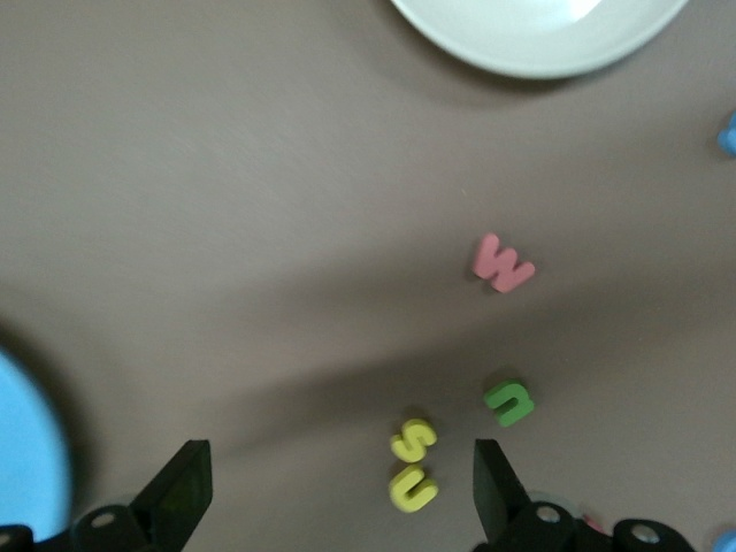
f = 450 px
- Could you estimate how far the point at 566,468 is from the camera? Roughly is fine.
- roughly 11 in
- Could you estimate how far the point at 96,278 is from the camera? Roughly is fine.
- roughly 9 in
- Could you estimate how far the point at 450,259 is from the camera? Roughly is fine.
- roughly 10 in
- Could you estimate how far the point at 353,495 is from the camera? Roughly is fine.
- roughly 11 in
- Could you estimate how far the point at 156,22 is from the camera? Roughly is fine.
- roughly 9 in
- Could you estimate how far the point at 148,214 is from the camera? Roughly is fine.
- roughly 9 in
